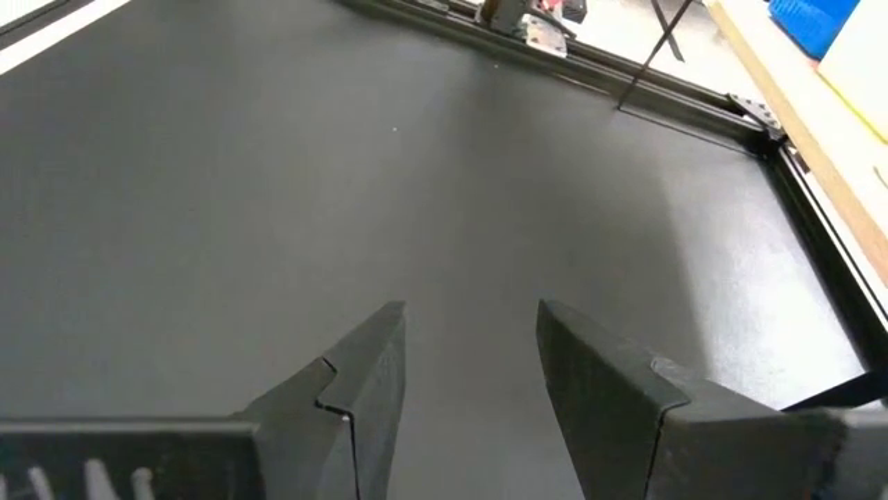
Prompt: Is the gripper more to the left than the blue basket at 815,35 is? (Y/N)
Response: Y

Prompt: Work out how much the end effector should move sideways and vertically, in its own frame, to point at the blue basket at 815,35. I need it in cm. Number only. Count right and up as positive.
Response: [27.4, 8.8]

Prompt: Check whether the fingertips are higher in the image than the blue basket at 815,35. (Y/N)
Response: N

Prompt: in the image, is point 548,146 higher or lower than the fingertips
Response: higher

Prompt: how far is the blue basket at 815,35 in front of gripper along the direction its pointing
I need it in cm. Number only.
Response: 28.2

